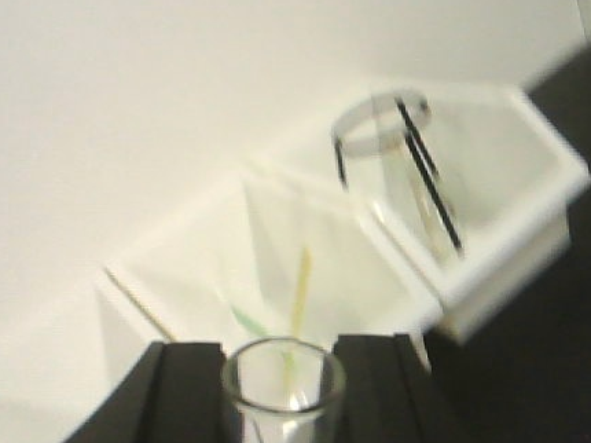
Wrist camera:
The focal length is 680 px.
closest between the spot at 540,317 and the spot at 246,123 = The spot at 540,317.
the spot at 538,289 z-depth = 51.6 centimetres.
farther one between the spot at 337,362 and the spot at 347,290 = The spot at 347,290.
